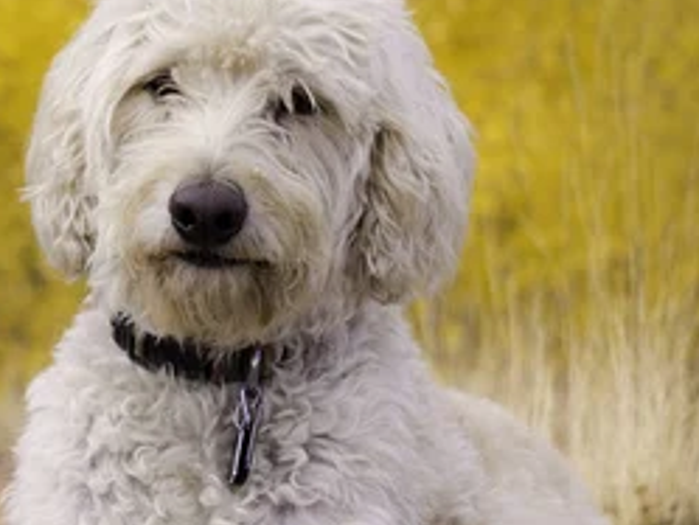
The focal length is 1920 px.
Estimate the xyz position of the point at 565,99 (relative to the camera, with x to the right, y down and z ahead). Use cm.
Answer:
(133, -101, 1222)

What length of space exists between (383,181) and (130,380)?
70 centimetres

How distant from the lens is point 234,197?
3.86 m

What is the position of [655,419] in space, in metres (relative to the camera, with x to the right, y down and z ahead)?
(1.08, 0.56, 6.92)

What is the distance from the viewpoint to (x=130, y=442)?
4030 mm

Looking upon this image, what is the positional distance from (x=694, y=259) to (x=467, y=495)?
3.50 metres

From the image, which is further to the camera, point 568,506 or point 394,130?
point 568,506

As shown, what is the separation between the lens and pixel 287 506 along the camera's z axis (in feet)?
13.1

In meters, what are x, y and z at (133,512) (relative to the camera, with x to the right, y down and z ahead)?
(-0.45, 0.52, 3.99)

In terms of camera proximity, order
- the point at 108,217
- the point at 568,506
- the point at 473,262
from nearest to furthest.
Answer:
the point at 108,217 < the point at 568,506 < the point at 473,262

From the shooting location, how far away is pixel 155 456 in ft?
13.2

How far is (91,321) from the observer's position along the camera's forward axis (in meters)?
4.23

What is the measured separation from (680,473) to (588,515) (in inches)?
72.0

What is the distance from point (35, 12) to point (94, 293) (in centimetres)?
1211

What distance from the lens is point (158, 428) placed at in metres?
4.05

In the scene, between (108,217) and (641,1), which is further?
(641,1)

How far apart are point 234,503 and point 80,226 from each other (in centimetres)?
75

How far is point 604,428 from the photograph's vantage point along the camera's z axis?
6.97 metres

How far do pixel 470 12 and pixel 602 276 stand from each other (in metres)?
6.45

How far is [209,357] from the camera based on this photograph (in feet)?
13.4

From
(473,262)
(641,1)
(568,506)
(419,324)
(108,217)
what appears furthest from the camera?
(641,1)

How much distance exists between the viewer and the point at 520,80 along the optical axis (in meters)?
13.7

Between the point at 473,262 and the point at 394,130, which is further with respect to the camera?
the point at 473,262
